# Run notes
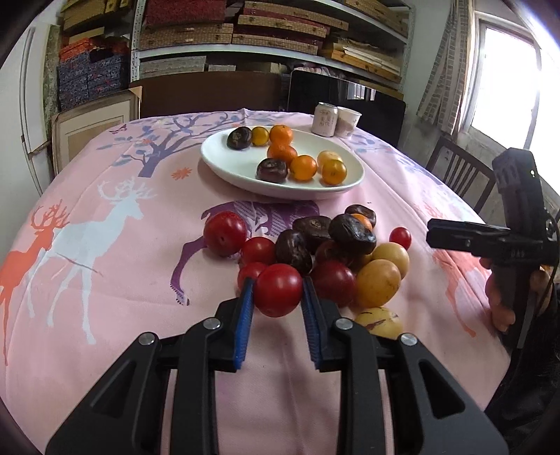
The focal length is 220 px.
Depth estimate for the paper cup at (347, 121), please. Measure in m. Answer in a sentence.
The photo places the paper cup at (347, 121) at a depth of 0.521m.
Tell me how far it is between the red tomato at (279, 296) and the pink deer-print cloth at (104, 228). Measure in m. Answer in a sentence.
The straight-line distance between the red tomato at (279, 296) and the pink deer-print cloth at (104, 228) is 0.210m.
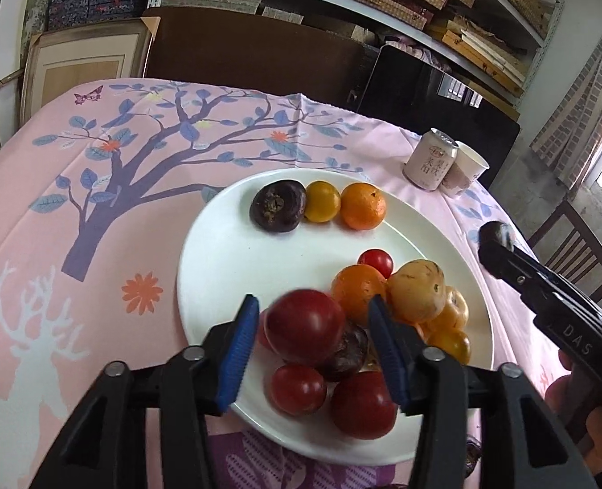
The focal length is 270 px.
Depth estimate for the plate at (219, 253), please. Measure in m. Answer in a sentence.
Relative to the camera, the plate at (219, 253) sits at a depth of 0.189m.
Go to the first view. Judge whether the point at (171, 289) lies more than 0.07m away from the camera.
yes
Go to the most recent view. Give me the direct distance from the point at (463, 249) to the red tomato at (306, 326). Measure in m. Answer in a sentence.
The point at (463, 249) and the red tomato at (306, 326) sit about 0.291m from each other.
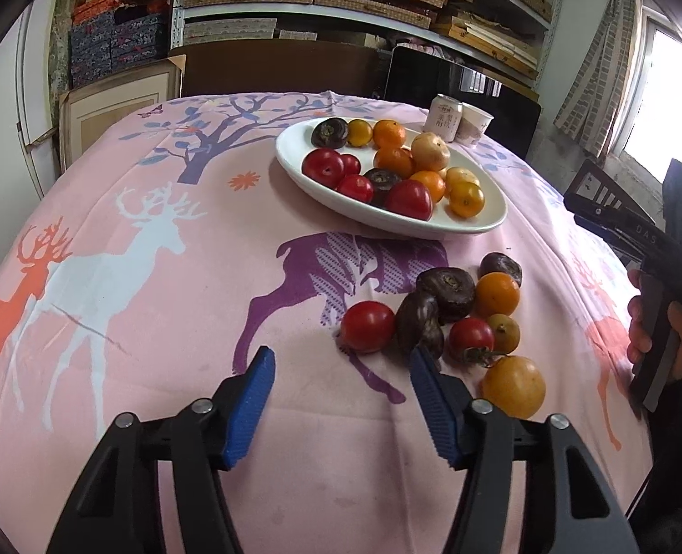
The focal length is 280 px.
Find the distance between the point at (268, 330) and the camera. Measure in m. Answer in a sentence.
The point at (268, 330) has a depth from the camera of 0.156m.
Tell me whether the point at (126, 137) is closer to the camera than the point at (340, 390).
no
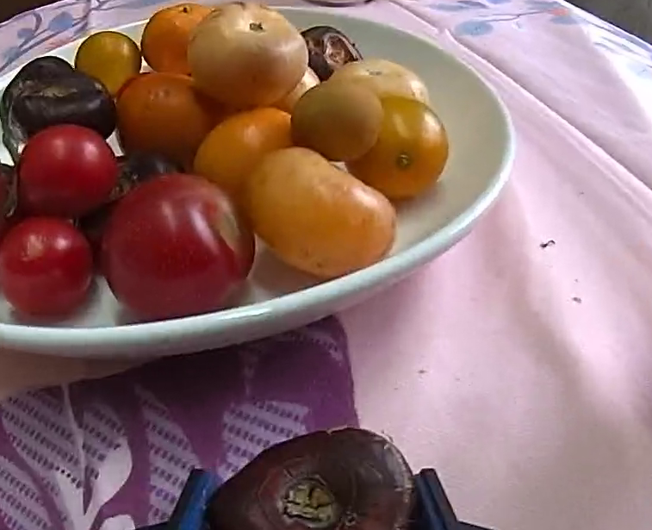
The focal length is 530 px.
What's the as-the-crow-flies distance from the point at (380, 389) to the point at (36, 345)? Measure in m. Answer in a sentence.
The distance of the point at (380, 389) from the point at (36, 345) is about 0.090m.
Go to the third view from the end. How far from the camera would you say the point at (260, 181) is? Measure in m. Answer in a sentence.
Measured from the camera, the point at (260, 181) is 0.230m away.
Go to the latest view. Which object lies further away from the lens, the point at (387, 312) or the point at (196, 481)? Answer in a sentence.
Depth comparison of the point at (387, 312) and the point at (196, 481): the farther is the point at (387, 312).
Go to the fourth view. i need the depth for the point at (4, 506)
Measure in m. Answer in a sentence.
In camera coordinates, the point at (4, 506) has a depth of 0.112m.
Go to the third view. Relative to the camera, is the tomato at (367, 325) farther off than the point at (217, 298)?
no
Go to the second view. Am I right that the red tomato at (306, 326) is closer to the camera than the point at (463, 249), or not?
yes
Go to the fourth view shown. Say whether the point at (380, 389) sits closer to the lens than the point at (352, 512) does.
no
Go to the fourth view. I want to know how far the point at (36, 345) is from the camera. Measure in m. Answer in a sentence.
The point at (36, 345) sits 0.108m from the camera.
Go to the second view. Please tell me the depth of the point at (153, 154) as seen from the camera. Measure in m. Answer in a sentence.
The camera depth at the point at (153, 154) is 0.261m.
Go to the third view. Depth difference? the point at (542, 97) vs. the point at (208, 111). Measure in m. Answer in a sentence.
The depth of the point at (542, 97) exceeds that of the point at (208, 111) by 0.698m.
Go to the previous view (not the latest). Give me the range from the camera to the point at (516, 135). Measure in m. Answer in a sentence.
The range from the camera to the point at (516, 135) is 1.217m.
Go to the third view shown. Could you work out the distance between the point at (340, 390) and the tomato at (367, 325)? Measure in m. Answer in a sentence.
Measured point to point, the point at (340, 390) and the tomato at (367, 325) are 0.038m apart.
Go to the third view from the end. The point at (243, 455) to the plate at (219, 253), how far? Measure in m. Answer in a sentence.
The estimated distance from the plate at (219, 253) to the point at (243, 455) is 0.135m.
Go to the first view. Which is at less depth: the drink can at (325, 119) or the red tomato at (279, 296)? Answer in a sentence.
Between the drink can at (325, 119) and the red tomato at (279, 296), the lens is nearest to the red tomato.
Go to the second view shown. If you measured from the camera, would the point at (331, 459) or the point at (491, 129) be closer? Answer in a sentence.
Out of the point at (331, 459) and the point at (491, 129), closest to the camera is the point at (331, 459).
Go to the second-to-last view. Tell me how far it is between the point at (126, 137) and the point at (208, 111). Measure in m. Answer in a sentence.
The real-world distance between the point at (126, 137) and the point at (208, 111) is approximately 0.158m.
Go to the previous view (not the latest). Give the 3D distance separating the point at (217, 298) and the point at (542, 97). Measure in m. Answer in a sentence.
The distance from the point at (217, 298) to the point at (542, 97) is 1.947m.
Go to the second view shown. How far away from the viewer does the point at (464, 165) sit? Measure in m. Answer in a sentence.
Seen from the camera, the point at (464, 165) lies at a depth of 0.374m.
